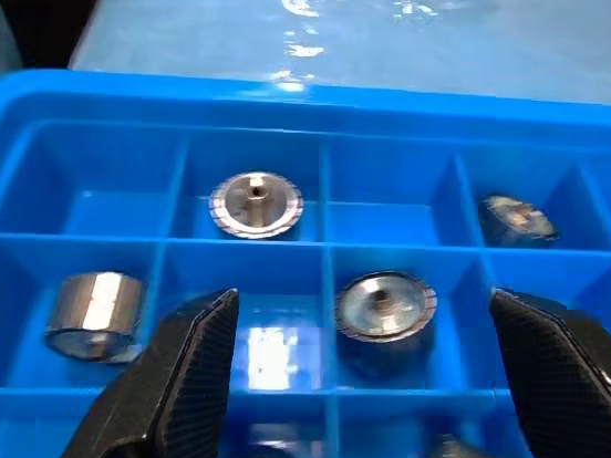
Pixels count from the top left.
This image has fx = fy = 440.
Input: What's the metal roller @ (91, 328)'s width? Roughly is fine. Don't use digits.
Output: Twenty-five millimetres
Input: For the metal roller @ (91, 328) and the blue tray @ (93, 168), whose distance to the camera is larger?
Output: The blue tray
